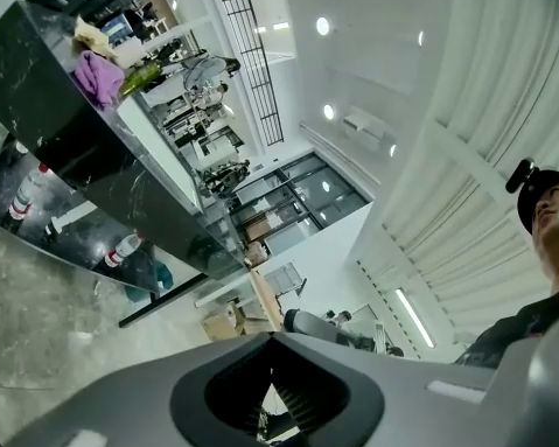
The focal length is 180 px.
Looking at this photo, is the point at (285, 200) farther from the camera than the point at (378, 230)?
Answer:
yes
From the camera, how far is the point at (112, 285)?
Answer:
0.79 metres
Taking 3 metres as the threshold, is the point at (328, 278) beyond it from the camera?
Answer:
yes
